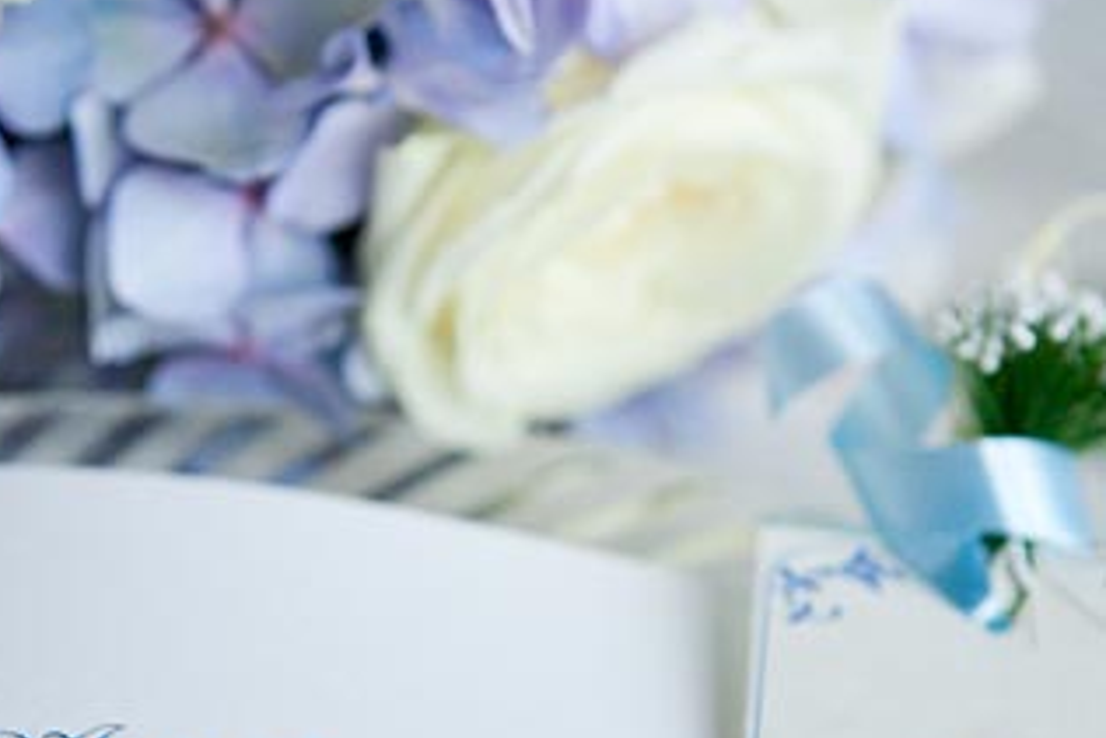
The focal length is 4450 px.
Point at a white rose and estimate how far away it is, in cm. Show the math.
Pixel: (631, 215)
Opposite edges: (386, 375), (890, 40)
Size in pixels = √((890 - 386)² + (375 - 40)²) = 605 px
True size ≈ 7.4 cm
Depth = focal length · true size / size in pixels = 4450 · 7.4 / 605 = 54.4 cm
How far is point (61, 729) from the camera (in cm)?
49.2
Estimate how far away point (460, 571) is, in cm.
51.8
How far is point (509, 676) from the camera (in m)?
0.51
